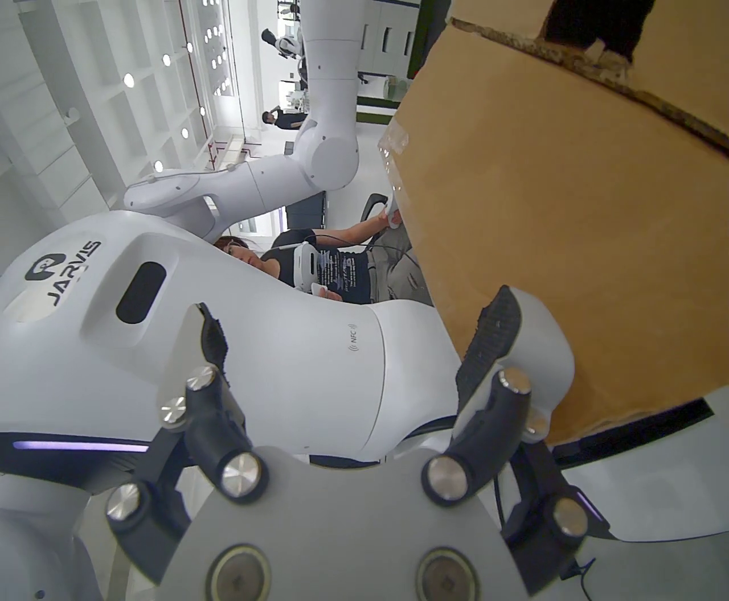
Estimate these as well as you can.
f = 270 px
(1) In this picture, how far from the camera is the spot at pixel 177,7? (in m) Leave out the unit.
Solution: 4.802
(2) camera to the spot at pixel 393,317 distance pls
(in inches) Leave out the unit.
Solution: 14.8
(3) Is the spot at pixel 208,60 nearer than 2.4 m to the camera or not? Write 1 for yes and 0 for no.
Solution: 0
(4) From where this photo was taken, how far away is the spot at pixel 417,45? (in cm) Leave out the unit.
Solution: 97.5
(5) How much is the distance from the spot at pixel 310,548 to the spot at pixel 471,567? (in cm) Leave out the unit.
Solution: 3.0
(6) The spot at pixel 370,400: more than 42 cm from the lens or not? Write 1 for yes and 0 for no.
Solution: 0
